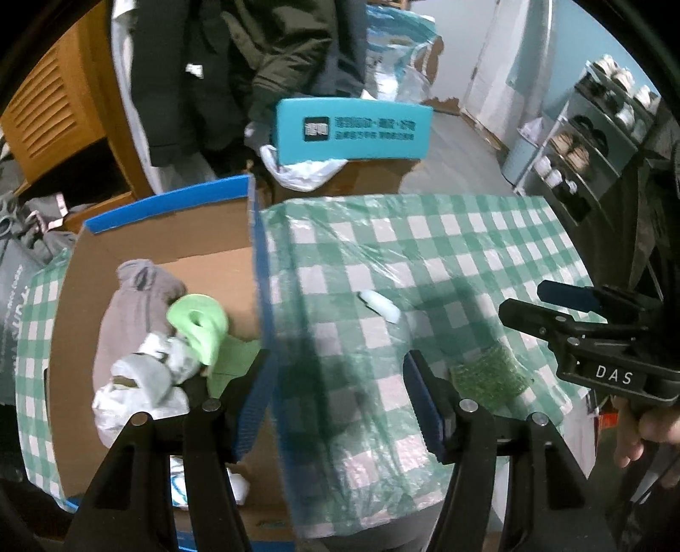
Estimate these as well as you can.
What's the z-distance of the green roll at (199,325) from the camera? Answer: ~20.8 cm
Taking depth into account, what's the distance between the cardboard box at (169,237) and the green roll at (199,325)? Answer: ~12.2 cm
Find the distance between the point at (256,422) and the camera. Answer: ~8.1 cm
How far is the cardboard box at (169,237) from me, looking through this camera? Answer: ~25.1 cm
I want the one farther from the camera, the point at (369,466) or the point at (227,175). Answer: the point at (227,175)
